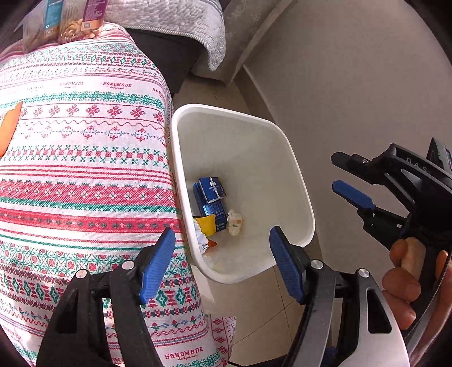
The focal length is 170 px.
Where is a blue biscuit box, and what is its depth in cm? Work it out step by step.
Location: (215, 208)
Edge pixels: (199, 210), (221, 201)
Span in the image = √((221 − 199)² + (210 − 201)²) = 24 px
True span ≈ 6.0 cm
Distance = focal length × true span ÷ span in the image = 170 × 6.0 ÷ 24 = 42.5 cm
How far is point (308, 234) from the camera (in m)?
0.261
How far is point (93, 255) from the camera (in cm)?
11.1
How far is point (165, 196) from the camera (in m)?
0.165
